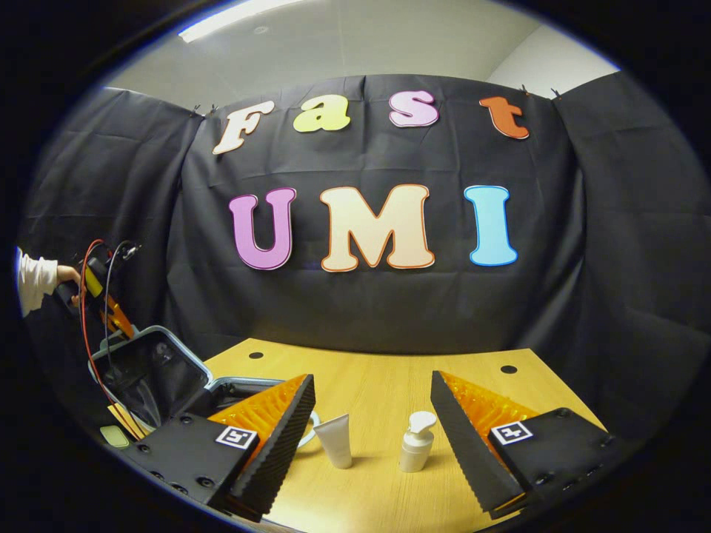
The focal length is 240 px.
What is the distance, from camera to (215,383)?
0.423m

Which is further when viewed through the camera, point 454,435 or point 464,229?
point 464,229

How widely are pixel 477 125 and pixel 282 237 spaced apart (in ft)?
2.942

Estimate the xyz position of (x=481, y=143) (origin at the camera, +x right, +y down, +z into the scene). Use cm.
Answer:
(46.4, -54.2, 69.2)

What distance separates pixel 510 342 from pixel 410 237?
0.576 metres

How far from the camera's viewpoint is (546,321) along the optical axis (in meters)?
0.649

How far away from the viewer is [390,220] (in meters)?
0.744

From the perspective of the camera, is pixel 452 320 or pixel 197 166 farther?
pixel 197 166

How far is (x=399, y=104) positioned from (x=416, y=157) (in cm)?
33.3

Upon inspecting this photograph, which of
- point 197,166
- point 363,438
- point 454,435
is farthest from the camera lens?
point 197,166

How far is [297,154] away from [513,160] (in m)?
0.830

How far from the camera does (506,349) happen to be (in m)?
0.693

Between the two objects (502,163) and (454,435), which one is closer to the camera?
(454,435)

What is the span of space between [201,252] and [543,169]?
1.429 metres

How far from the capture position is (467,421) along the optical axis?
0.075 m

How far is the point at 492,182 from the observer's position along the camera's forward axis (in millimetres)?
688

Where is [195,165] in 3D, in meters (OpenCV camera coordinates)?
(-0.770, -0.547, 0.837)

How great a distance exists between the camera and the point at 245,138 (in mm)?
839

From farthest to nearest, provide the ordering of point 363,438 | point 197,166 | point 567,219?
point 197,166 > point 567,219 > point 363,438

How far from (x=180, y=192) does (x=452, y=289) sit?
125.0 centimetres

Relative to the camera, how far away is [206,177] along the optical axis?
844mm

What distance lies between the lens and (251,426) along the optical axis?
7.5 cm

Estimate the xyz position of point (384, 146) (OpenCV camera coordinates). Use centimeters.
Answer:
(9.7, -50.6, 77.2)
